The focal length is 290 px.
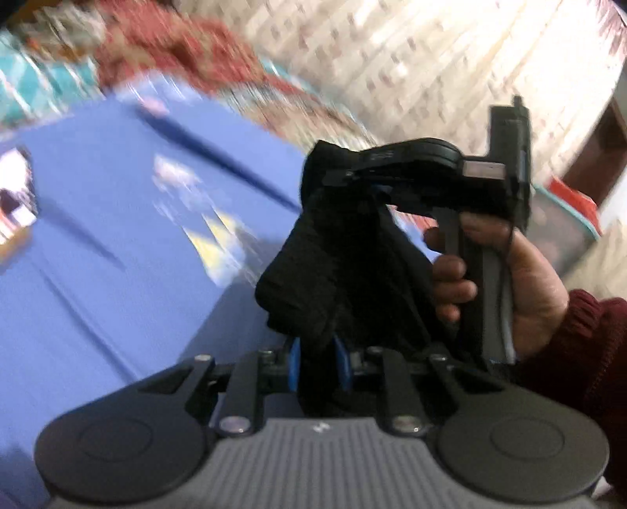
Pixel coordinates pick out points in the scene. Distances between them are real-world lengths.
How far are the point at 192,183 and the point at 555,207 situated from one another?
4.762 ft

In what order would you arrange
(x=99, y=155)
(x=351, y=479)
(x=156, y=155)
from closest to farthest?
(x=351, y=479) < (x=99, y=155) < (x=156, y=155)

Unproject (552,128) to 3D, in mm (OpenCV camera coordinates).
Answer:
(1234, -744, 1045)

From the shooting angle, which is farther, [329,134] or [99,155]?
[329,134]

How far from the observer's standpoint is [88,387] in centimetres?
12.4

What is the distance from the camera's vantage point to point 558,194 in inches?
41.71

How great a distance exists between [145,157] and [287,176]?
25.3 centimetres

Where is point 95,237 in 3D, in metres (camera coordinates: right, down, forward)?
(-0.206, -0.027, 0.207)

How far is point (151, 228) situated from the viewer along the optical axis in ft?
0.853

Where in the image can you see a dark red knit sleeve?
(584, 352)

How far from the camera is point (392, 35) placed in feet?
3.059

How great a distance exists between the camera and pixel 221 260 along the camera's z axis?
0.951 feet

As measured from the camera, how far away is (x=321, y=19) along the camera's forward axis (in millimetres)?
903

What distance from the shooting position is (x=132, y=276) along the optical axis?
0.680 feet

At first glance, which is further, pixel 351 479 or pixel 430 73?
pixel 430 73

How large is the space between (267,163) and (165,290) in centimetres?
35.1

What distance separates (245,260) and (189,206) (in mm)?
106

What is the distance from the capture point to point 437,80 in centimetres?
104.3
